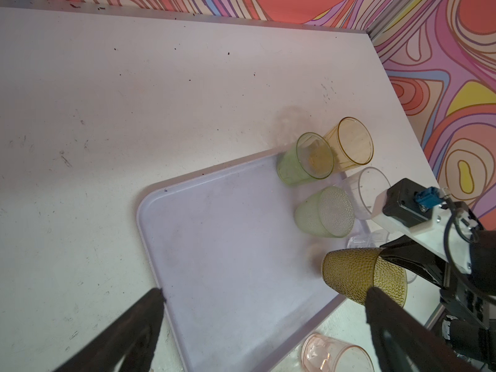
- How long is a straight line from the fingertips to the tray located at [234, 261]?
- 226 mm
